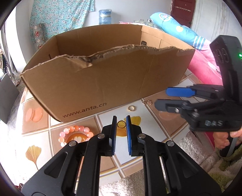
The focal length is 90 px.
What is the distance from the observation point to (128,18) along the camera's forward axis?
1.58 meters

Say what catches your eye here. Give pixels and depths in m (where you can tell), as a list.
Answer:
- cardboard box (106, 78): 0.108 m
- gold ring (121, 124)
- pink bead bracelet (75, 132)

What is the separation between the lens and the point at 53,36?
15.7 centimetres

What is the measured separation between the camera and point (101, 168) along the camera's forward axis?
0.332ft

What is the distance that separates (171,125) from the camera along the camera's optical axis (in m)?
0.15

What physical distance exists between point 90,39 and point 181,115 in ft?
0.98

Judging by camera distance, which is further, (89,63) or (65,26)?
(65,26)

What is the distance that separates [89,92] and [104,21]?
1889 mm

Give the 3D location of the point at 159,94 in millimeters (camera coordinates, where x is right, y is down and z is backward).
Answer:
(84, -5, -198)

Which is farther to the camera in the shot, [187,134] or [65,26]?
[65,26]

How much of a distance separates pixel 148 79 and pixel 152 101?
56 mm

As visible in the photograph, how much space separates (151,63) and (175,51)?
0.05 metres

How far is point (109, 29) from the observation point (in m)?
0.24

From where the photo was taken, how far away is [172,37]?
18.2 centimetres

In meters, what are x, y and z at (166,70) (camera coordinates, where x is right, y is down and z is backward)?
(0.080, -0.046, -0.149)

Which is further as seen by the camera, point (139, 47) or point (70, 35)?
point (70, 35)

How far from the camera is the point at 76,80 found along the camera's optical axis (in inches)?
3.56

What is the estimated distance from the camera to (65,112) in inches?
4.78
